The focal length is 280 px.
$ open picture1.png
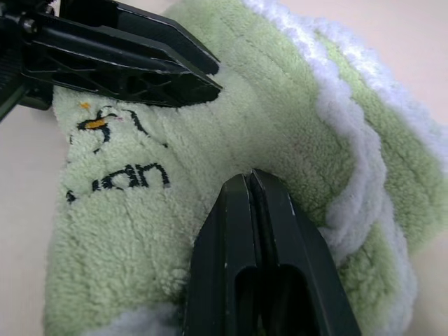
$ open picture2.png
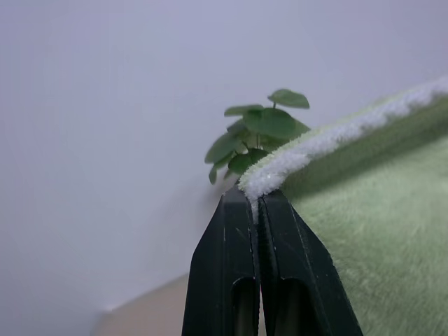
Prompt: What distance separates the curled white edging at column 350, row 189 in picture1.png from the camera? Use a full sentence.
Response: Measured from the camera, the curled white edging at column 350, row 189 in picture1.png is 2.9 inches away.

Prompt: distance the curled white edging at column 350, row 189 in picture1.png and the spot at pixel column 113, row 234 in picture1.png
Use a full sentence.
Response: The Euclidean distance from the curled white edging at column 350, row 189 in picture1.png to the spot at pixel column 113, row 234 in picture1.png measures 2.5 inches.

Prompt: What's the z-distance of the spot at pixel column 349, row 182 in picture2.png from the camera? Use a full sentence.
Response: The spot at pixel column 349, row 182 in picture2.png has a depth from the camera of 4.0 inches.

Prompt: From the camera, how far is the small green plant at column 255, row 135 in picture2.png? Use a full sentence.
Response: From the lens, the small green plant at column 255, row 135 in picture2.png is about 15.9 inches away.

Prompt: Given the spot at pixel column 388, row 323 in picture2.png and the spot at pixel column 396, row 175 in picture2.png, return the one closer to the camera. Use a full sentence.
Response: Looking at the spot at pixel column 388, row 323 in picture2.png and the spot at pixel column 396, row 175 in picture2.png, the camera sits closer to the spot at pixel column 388, row 323 in picture2.png.

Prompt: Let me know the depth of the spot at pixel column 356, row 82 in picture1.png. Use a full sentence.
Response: Relative to the camera, the spot at pixel column 356, row 82 in picture1.png sits at a depth of 3.7 inches.

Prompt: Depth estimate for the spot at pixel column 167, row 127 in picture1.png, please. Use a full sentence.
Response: The z-distance from the camera to the spot at pixel column 167, row 127 in picture1.png is 4.0 inches.

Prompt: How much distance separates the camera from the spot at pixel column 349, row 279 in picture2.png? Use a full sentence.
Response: The spot at pixel column 349, row 279 in picture2.png sits 3.2 inches from the camera.

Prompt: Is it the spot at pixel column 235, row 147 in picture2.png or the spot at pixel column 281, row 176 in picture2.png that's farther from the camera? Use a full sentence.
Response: Between the spot at pixel column 281, row 176 in picture2.png and the spot at pixel column 235, row 147 in picture2.png, the one that lies farther from the camera is the spot at pixel column 235, row 147 in picture2.png.

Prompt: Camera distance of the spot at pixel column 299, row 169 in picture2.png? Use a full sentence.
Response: The spot at pixel column 299, row 169 in picture2.png lies at roughly 3.4 inches from the camera.

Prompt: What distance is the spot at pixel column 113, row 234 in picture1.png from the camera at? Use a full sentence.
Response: The depth of the spot at pixel column 113, row 234 in picture1.png is 2.8 inches.

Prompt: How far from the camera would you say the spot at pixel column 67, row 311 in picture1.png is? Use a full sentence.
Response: The camera's distance to the spot at pixel column 67, row 311 in picture1.png comes out to 2.4 inches.

